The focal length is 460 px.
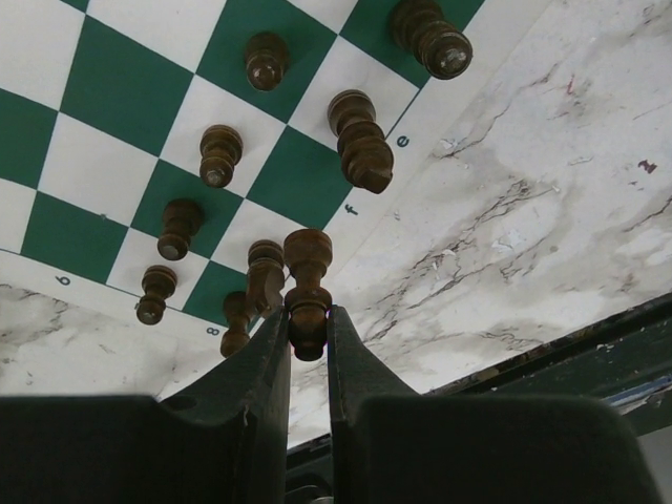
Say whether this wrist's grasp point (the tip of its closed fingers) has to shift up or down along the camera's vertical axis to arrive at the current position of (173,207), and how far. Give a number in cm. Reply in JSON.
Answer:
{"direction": "up", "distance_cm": 3.9}

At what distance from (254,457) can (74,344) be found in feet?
0.697

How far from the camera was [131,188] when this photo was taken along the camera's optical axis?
0.604ft

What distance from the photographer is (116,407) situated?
0.034 meters

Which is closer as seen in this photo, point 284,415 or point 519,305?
point 284,415

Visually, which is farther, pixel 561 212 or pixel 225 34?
pixel 561 212

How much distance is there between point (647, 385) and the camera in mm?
305

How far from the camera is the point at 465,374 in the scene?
28.2 centimetres

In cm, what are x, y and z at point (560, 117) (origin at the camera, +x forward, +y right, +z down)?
(18.4, 9.1, -5.5)

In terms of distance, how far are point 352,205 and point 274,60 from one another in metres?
0.076

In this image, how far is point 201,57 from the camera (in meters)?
0.157

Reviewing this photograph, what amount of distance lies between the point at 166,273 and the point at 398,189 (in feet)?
0.366

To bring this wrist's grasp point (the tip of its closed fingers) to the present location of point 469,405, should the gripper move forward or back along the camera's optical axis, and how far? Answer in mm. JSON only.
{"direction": "back", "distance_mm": 115}

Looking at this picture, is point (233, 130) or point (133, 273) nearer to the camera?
point (233, 130)

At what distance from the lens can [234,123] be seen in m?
0.172

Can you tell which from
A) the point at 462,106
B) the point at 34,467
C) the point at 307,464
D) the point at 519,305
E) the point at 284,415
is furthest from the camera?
the point at 307,464

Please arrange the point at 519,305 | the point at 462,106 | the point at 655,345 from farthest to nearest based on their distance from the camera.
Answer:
1. the point at 655,345
2. the point at 519,305
3. the point at 462,106

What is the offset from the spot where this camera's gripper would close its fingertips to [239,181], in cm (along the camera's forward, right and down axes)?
(3.8, -3.1, -5.0)

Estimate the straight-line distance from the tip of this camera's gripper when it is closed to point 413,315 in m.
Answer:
0.110

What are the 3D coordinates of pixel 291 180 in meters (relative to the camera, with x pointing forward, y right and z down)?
(0.189, -0.019, -0.030)

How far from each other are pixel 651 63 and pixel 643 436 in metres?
0.293

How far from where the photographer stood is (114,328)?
0.231 meters

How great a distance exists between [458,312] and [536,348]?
0.065 metres

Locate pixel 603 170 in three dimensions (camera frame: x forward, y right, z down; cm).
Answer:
(20.2, 11.9, -3.6)

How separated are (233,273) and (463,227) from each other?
0.110 m

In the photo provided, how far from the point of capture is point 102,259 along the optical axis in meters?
0.204

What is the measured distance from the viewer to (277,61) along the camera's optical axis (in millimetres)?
139
